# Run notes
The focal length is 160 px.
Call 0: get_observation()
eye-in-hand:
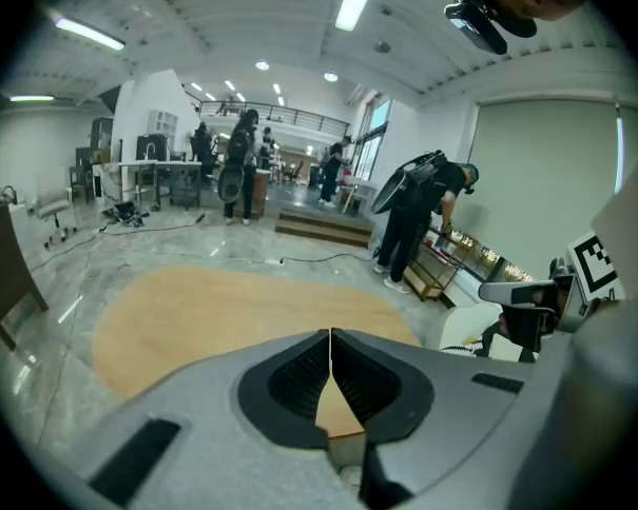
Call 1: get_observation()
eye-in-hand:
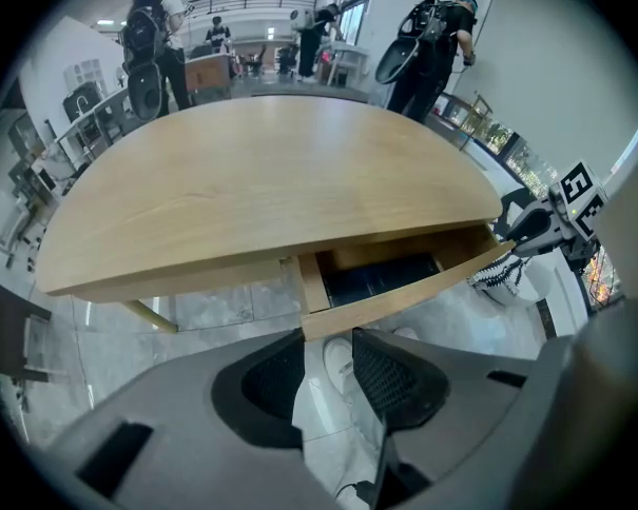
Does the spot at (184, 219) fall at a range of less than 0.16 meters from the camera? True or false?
true
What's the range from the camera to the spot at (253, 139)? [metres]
0.16
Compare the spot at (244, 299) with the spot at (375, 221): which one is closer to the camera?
spot at (375, 221)
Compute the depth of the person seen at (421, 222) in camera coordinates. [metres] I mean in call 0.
1.21
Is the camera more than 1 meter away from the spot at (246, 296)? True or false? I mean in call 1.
false
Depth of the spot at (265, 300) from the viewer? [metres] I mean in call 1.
0.50
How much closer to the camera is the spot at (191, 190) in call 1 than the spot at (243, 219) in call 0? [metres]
2.17
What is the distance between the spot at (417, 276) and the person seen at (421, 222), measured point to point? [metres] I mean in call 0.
0.62
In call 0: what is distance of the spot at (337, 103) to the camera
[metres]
3.95
